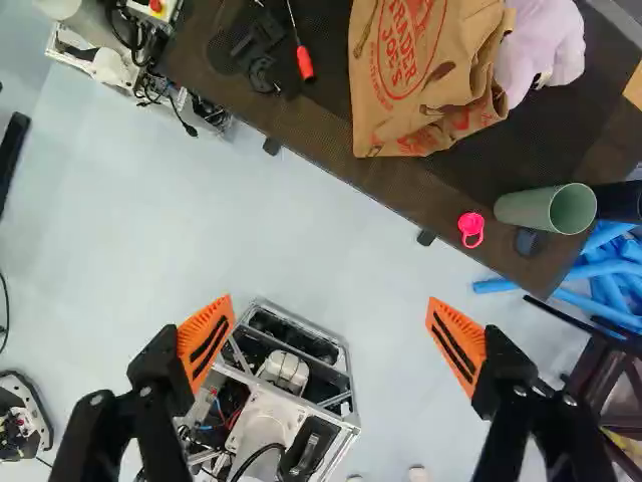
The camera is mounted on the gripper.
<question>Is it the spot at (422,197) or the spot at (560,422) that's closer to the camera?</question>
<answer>spot at (560,422)</answer>
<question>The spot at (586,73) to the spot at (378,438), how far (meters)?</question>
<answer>1.807</answer>
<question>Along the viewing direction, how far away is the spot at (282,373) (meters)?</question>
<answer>0.830</answer>
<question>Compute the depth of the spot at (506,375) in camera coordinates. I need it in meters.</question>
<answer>0.111</answer>
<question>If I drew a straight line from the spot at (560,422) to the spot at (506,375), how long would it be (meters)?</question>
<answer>0.024</answer>
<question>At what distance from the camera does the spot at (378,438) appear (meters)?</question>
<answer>1.424</answer>
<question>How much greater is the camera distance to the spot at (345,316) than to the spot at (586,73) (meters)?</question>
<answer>0.785</answer>
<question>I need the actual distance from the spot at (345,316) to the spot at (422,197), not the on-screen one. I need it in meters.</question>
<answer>0.891</answer>
